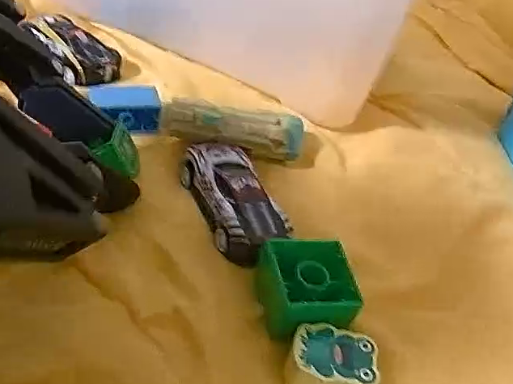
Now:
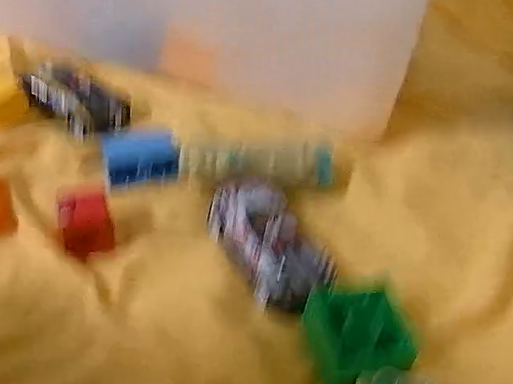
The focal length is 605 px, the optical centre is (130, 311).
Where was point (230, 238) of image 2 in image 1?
[197, 189]
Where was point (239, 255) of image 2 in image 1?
[204, 205]
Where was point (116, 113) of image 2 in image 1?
[107, 69]
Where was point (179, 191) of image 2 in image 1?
[156, 144]
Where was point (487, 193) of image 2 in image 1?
[445, 188]
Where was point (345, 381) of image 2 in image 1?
[289, 327]
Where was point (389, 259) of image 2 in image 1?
[344, 228]
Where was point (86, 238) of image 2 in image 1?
hidden
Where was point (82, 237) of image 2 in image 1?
hidden
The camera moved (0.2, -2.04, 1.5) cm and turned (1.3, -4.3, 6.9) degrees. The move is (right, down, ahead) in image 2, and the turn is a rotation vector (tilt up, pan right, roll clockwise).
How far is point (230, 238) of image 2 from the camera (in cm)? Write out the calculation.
Same point in image 1: (197, 189)
Lens distortion: small
Corrected for the turn = (197, 189) rotated by (-1.3, 4.3, -6.9) degrees = (228, 192)
Parallax in y = 192 − 238 = -46 px
Pixels from centre = 192 − 311 = -119 px
Depth = (focal length × move down − pixels from centre × move ahead) / parallax = (605 × (-2.04) − (-119) × 1.5) / (-46) = (-1234.2 − (-178.5)) / (-46) = -1055.7 / (-46) = 22.9 cm
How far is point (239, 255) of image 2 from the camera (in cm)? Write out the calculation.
Same point in image 1: (204, 205)
Lens distortion: small
Corrected for the turn = (204, 205) rotated by (-1.3, 4.3, -6.9) degrees = (237, 207)
Parallax in y = 207 − 255 = -48 px
Pixels from centre = 207 − 311 = -104 px
Depth = (focal length × move down − pixels from centre × move ahead) / parallax = (605 × (-2.04) − (-104) × 1.5) / (-48) = (-1234.2 − (-156)) / (-48) = -1078.2 / (-48) = 22.5 cm
